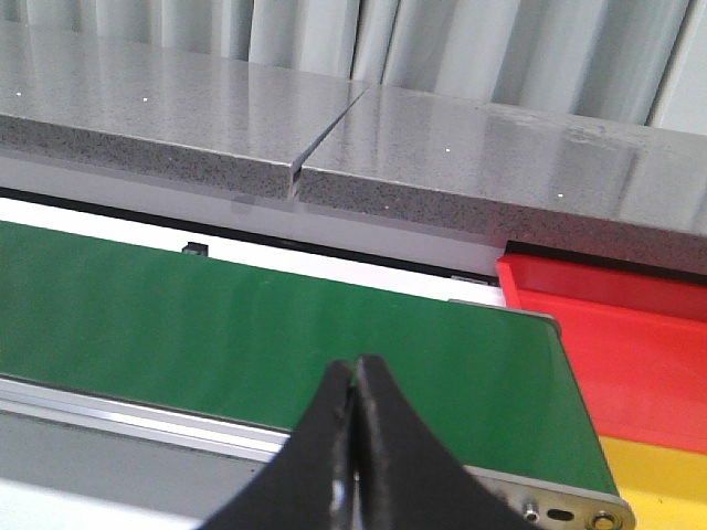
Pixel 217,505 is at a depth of 0.28m.
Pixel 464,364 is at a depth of 0.32m.
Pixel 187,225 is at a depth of 0.60m.
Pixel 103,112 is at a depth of 0.62m.
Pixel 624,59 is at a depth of 1.06m.
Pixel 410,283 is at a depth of 0.55m.
